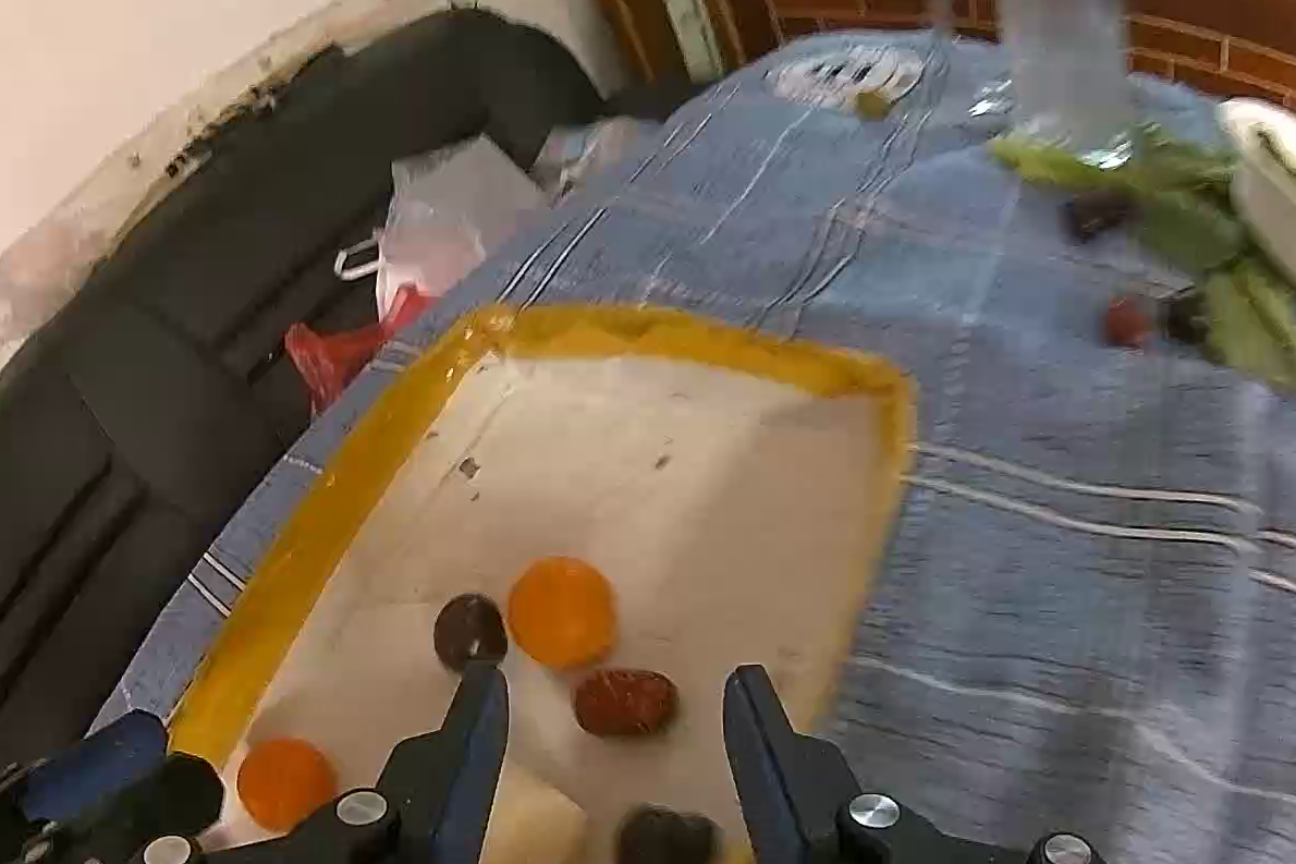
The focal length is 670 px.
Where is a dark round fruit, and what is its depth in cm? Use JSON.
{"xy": [665, 850], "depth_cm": 15.0}
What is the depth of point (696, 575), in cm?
21.7
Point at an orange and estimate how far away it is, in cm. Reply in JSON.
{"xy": [563, 604], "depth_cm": 20.1}
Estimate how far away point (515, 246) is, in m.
0.39
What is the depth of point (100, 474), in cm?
73.4
